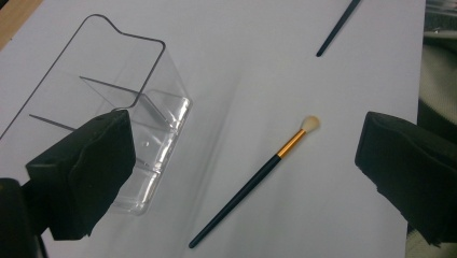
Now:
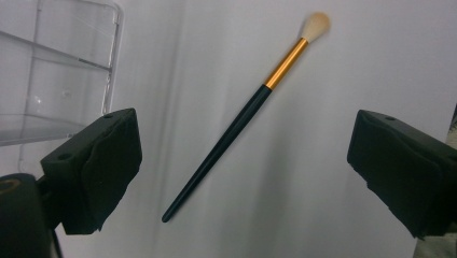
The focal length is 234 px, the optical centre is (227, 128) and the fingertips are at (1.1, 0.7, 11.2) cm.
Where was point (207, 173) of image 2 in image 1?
[229, 212]
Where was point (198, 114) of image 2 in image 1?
[230, 168]
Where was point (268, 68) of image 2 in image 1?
[280, 144]
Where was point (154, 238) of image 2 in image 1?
out of view
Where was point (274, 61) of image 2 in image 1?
[284, 141]
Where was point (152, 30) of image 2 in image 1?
[208, 114]
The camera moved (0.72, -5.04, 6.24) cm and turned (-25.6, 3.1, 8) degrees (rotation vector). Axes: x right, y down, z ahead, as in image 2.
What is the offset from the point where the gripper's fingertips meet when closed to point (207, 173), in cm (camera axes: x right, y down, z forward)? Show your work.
Same point in image 1: (229, 212)
Lens distortion: small
Without the rotation = (229, 212) rotated by (25.6, -3.1, -8) degrees = (220, 104)
Shift in y = 104 − 173 = -69 px
Pixels from centre = 104 − 128 = -24 px
Depth = (focal length × move down − pixels from centre × move ahead) ÷ shift = (234 × (-5.04) − (-24) × 6.24) ÷ (-69) = (-1179.36 − (-149.76)) ÷ (-69) = -1029.6 ÷ (-69) = 14.9 cm
Right of the camera = (x − centre x) × depth ÷ focal length = (207 − 227) × 14.9 ÷ 234 = -1.3 cm
Down from the camera = (y − centre y) × depth ÷ focal length = (173 − 128) × 14.9 ÷ 234 = 2.9 cm
From the fingertips = (right, down, depth) − fingertips = (-1.3, 2.9, 14.9) − (1.1, 0.7, 11.2) = (-2.4, 2.2, 3.7) cm
Between the fingers? no
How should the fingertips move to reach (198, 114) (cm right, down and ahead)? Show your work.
Same point in image 1: (230, 168)
Lens distortion: small
Without the rotation = (230, 168) rotated by (25.6, -3.1, -8) degrees = (215, 62)
Shift in y = 62 − 114 = -52 px
Pixels from centre = 62 − 128 = -66 px
Depth = (focal length × move down − pixels from centre × move ahead) ÷ shift = (234 × (-5.04) − (-66) × 6.24) ÷ (-52) = (-1179.36 − (-411.84)) ÷ (-52) = -767.52 ÷ (-52) = 14.8 cm
Right of the camera = (x − centre x) × depth ÷ focal length = (198 − 227) × 14.8 ÷ 234 = -1.8 cm
Down from the camera = (y − centre y) × depth ÷ focal length = (114 − 128) × 14.8 ÷ 234 = -0.9 cm
From the fingertips = (right, down, depth) − fingertips = (-1.8, -0.9, 14.8) − (1.1, 0.7, 11.2) = (-2.9, -1.6, 3.6) cm
Between the fingers? no
